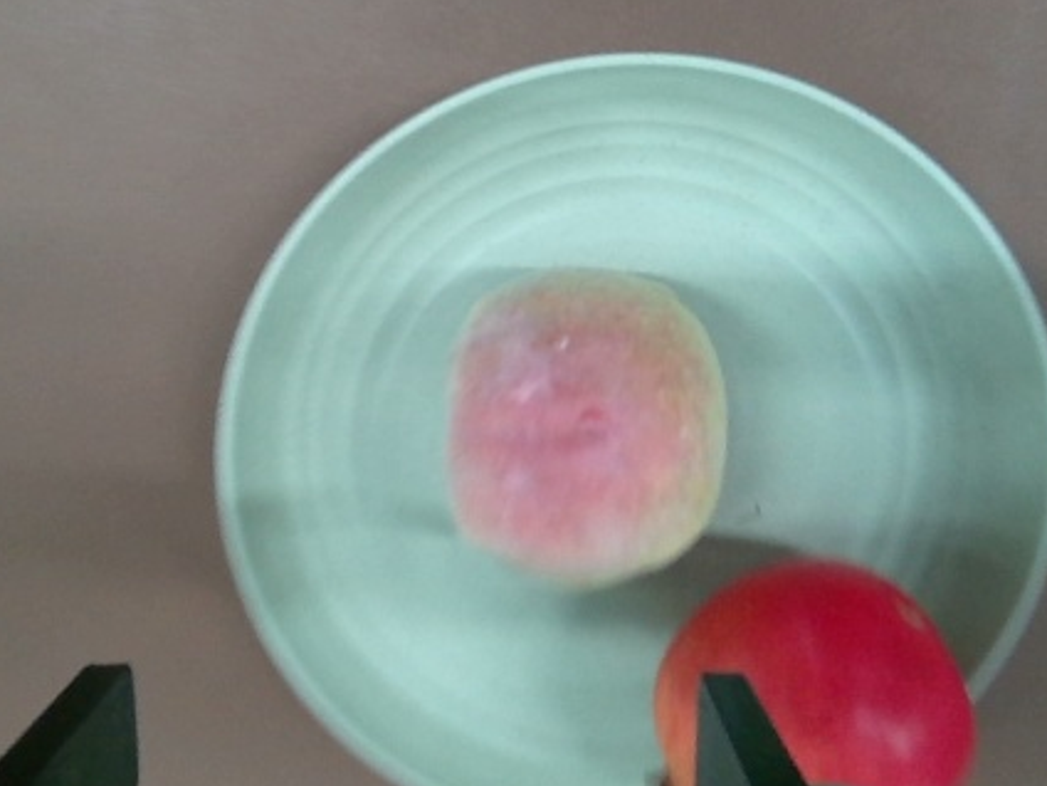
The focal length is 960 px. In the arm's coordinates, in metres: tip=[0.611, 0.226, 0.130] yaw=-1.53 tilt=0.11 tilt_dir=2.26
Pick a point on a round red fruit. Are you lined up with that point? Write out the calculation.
Round red fruit: at (816, 703)
Where the gripper would land: (462, 548)
Offset right in the picture ~ 0.081 m
Offset up in the picture ~ -0.031 m
Picture right, in the arm's axes = (cos(yaw), sin(yaw)) = (cos(-1.53), sin(-1.53)) = (0.041, -0.999)
Picture up, in the arm's axes = (-sin(yaw), cos(yaw)) = (0.999, 0.041)
Move = offset right * picture right + offset up * picture up = 0.081 * (0.041, -0.999) + (-0.031) * (0.999, 0.041) = (-0.028, -0.082) m
Goal = tip + move = (0.611, 0.226) + (-0.028, -0.082) = (0.583, 0.144) m
Distance to move = sqrt((-0.028)**2 + (-0.082)**2) = 0.087 m
Lined up (within 0.02 m)? 0.087 >= 0.02, so no
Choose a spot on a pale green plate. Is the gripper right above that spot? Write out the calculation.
Pale green plate: at (853, 292)
Where the gripper would land: (462, 548)
Offset right in the picture ~ 0.103 m
Offset up in the picture ~ 0.054 m
Picture right, in the arm's axes = (cos(yaw), sin(yaw)) = (cos(-1.53), sin(-1.53)) = (0.041, -0.999)
Picture up, in the arm's axes = (-sin(yaw), cos(yaw)) = (0.999, 0.041)
Move = offset right * picture right + offset up * picture up = 0.103 * (0.041, -0.999) + 0.054 * (0.999, 0.041) = (0.058, -0.101) m
Goal = tip + move = (0.611, 0.226) + (0.058, -0.101) = (0.669, 0.125) m
Distance to move = sqrt(0.058**2 + (-0.101)**2) = 0.116 m
Lined up (within 0.02 m)? 0.116 >= 0.02, so no
